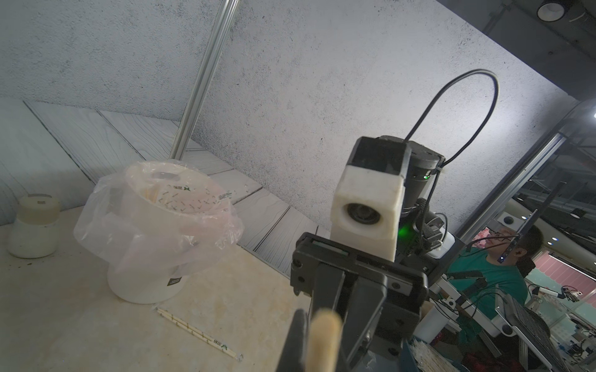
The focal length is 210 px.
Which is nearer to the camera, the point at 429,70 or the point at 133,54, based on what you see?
the point at 133,54

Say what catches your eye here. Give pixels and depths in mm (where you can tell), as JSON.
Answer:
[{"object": "white tub", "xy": [145, 283], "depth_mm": 413}, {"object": "clear sleeve", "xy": [197, 332]}]

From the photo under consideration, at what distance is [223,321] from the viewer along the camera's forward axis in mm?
509

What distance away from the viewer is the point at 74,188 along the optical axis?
52.1 cm

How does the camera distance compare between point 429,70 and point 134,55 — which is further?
point 429,70

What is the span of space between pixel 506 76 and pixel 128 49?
97.9cm

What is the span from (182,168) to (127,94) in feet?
0.847

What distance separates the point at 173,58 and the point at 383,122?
25.56 inches

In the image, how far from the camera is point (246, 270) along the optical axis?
0.688 m

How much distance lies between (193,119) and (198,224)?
0.513 meters

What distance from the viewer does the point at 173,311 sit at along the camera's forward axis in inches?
18.35

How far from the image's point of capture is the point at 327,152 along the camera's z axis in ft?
2.364

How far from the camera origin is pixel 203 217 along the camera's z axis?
0.396m

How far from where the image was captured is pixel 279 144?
74.2 centimetres

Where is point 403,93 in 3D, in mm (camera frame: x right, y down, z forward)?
(301, -298, 635)

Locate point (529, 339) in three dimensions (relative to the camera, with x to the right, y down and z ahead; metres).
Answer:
(0.480, 0.285, 0.442)

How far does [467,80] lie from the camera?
1.966ft

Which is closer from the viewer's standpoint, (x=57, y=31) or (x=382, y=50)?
(x=57, y=31)
